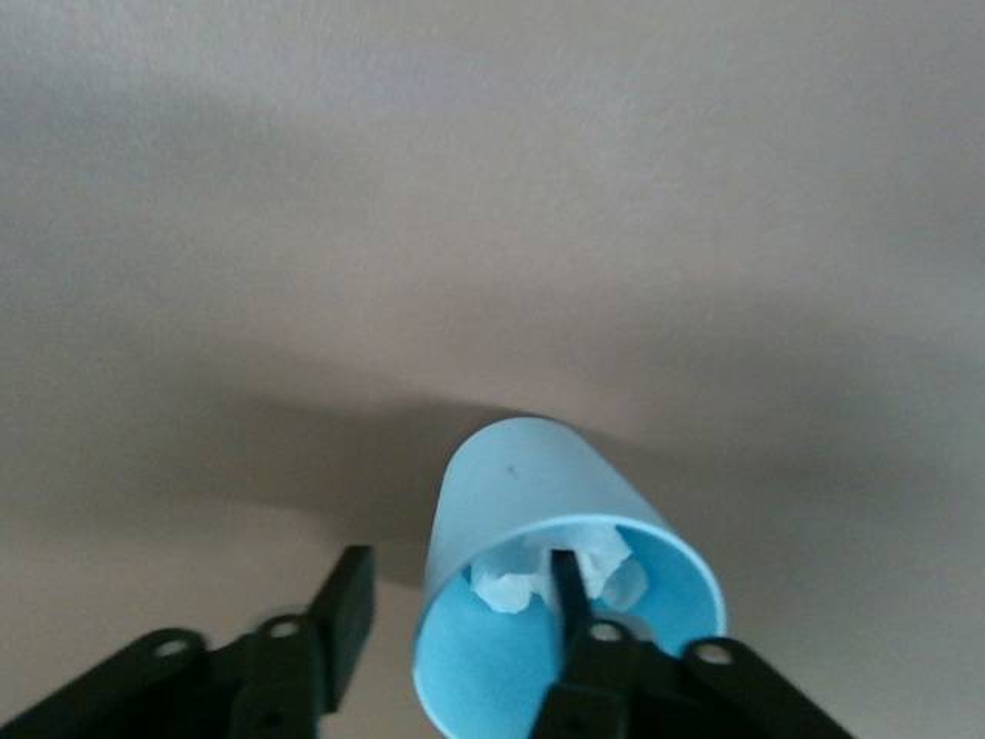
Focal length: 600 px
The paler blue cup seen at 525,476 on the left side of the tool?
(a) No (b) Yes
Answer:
(a) No
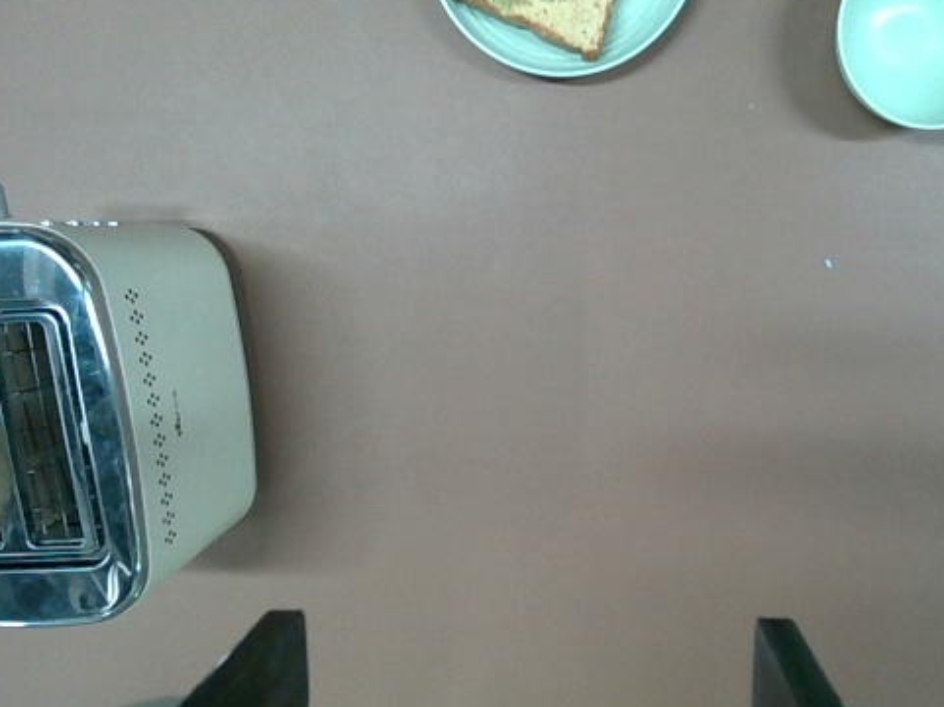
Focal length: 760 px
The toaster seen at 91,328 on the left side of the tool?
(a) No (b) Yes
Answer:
(b) Yes
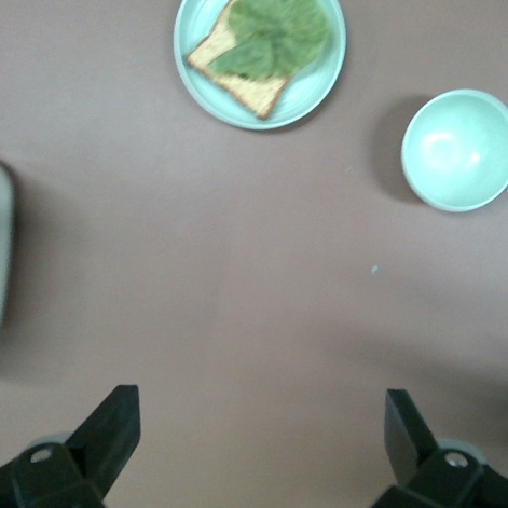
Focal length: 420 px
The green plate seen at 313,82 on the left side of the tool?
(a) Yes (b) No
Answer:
(b) No
